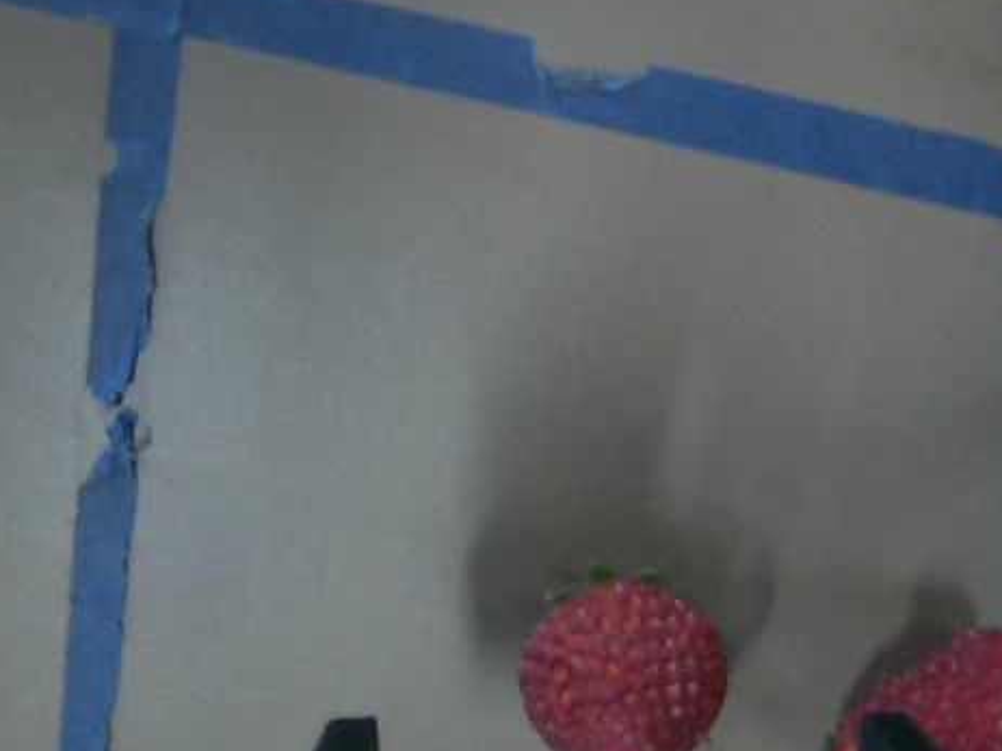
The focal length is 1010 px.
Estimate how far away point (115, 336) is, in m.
0.16
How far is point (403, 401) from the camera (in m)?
0.16
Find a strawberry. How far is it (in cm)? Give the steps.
Position in the image: (626, 672)
Endpoints: (547, 615), (697, 743)
Apparent size = sqrt((697 - 547)^2 + (743 - 615)^2) = 197 px
Actual size: about 2.8 cm
Distance = focal length * actual size / apparent size = 1010 * 2.8 / 197 = 14.4 cm
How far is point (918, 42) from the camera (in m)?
0.14
